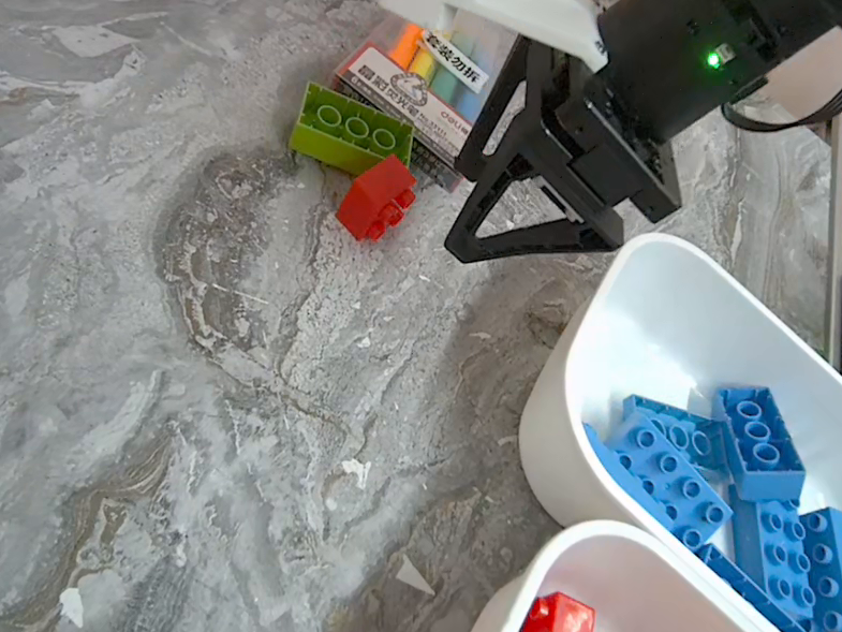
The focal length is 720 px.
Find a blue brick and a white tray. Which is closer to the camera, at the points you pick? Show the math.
Blue brick: pixel (768, 474), depth ≈ 38.0 cm
White tray: pixel (676, 336), depth ≈ 43.6 cm
Compare the depths: 38.0 < 43.6
Closer to the camera: blue brick
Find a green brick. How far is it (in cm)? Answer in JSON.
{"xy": [346, 134], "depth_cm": 39.2}
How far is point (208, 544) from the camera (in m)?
0.283
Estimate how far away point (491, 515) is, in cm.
34.4
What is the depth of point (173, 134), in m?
0.365
